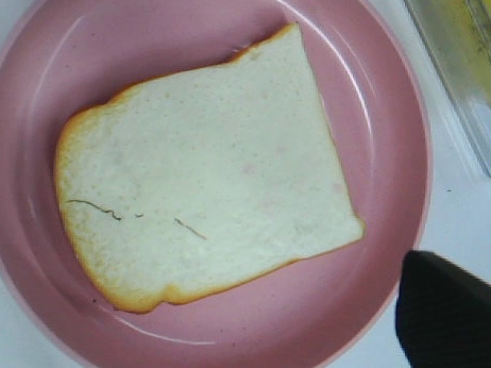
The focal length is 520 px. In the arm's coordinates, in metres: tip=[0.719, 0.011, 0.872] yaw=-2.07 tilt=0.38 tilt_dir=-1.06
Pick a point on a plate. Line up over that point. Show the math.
Plate: at (169, 1)
Where the gripper would land: (129, 213)
Offset right in the image: about 0.020 m
Offset up in the image: about 0.097 m
Image right, in the arm's axes = (cos(yaw), sin(yaw)) = (cos(-2.07), sin(-2.07)) = (-0.479, -0.878)
Image up, in the arm's axes = (-sin(yaw), cos(yaw)) = (0.878, -0.479)
Move = offset right * image right + offset up * image up = 0.020 * (-0.479, -0.878) + 0.097 * (0.878, -0.479) = (0.076, -0.064) m
Target = tip + move = (0.719, 0.011) + (0.076, -0.064) = (0.795, -0.053) m
Length of the move = sqrt(0.076^2 + (-0.064)^2) = 0.099 m
Already lined up (within 0.02 m)? 0.099 >= 0.02, so no
